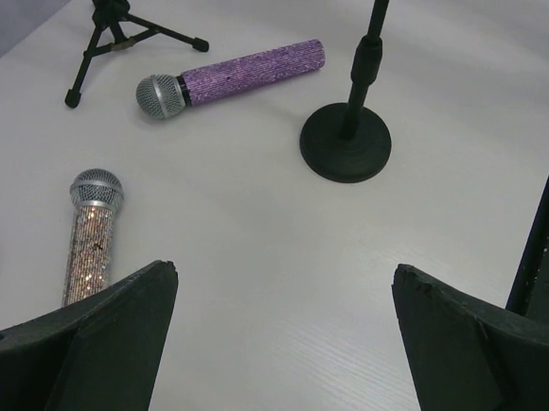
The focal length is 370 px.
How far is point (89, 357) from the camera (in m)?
0.085
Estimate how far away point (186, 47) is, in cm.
51.0
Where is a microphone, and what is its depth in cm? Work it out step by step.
Position in the image: (162, 94)
Opposite edges: (137, 101), (323, 60)
Size in pixels = √((323 - 137)² + (101 - 60)²) = 190 px
Physical size ≈ 23.7 cm
Distance from the camera = focal length × physical size / size in pixels = 370 × 23.7 / 190 = 46.2 cm
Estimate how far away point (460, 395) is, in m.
0.092
